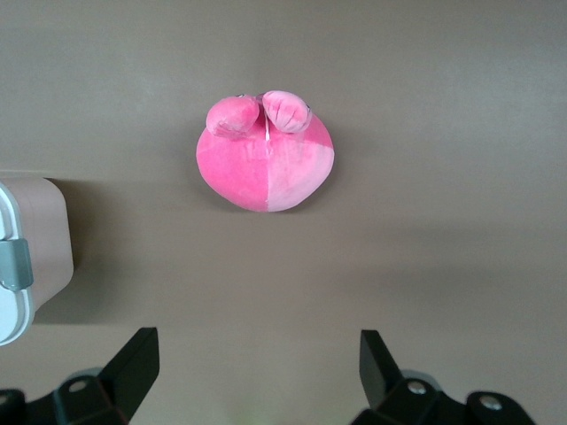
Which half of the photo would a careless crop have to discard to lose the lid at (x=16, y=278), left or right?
left
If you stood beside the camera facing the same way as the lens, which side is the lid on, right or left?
left
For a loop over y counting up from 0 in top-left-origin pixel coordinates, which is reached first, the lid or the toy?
the toy
